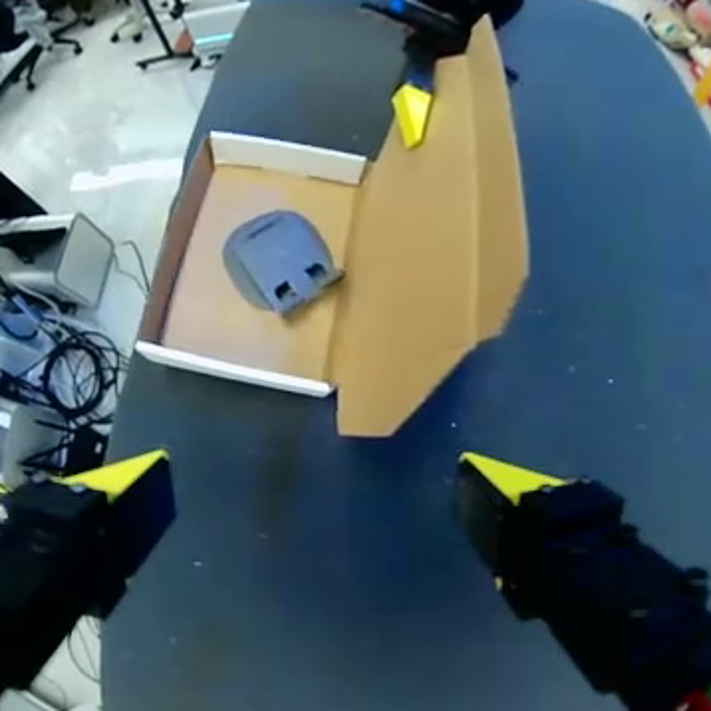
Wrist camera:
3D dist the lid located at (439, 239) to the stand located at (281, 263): 17.1 centimeters
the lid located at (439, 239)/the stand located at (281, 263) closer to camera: the lid
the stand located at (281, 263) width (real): 8.3 centimeters
